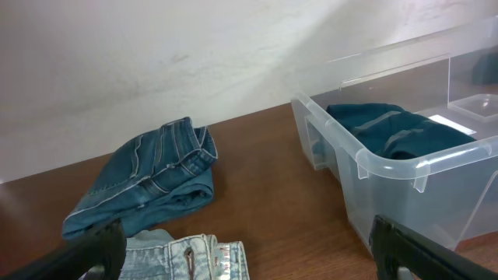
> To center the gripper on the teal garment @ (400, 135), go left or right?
Right
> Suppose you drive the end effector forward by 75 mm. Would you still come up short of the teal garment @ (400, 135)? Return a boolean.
True
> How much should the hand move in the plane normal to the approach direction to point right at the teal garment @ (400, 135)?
167 mm to the right; 45 mm down
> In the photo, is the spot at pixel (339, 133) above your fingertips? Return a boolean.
True
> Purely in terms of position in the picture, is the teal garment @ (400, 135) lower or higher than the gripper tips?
Higher
